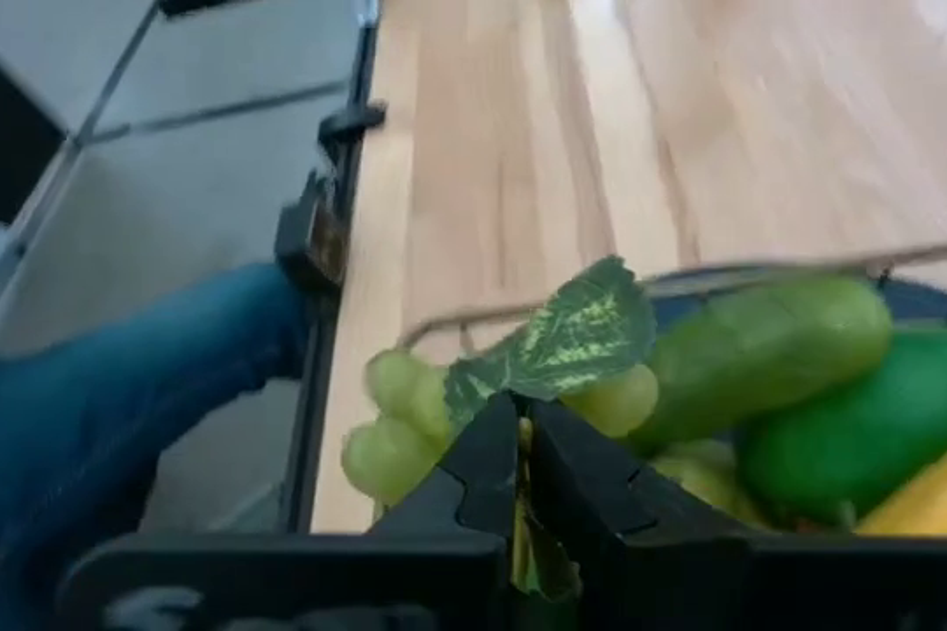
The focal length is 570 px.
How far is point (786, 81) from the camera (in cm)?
39.3
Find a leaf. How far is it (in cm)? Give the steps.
Position in the image: (586, 335)
Edge pixels: (454, 421), (645, 294)
Apparent span = √((645 - 454)² + (421 - 294)²) = 229 px
Physical span ≈ 4.9 cm
Distance = focal length · physical span / apparent span = 570 · 4.9 / 229 = 12.2 cm
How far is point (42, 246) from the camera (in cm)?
186.9
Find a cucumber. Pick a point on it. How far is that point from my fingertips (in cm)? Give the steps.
Where the fingertips would meet: pixel (517, 414), depth ≈ 10.9 cm
Cucumber: pixel (788, 335), depth ≈ 15.7 cm
Ahead = object depth - fingertip depth = 15.7 - 10.9 = 4.8 cm
Right of the fingertips ≈ 8.1 cm
Down from the fingertips ≈ -1.4 cm
Distance = √(ahead² + right² + down²) = √(4.8² + 8.1² + (-1.4)²) = 9.5 cm
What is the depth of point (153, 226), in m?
1.792
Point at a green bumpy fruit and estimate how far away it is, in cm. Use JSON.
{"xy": [832, 453], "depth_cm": 16.5}
